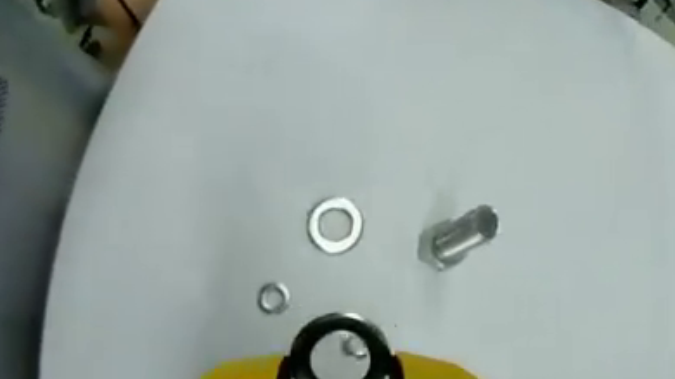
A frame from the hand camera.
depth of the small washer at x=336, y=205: 23.5 centimeters
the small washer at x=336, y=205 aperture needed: 3.4 centimeters
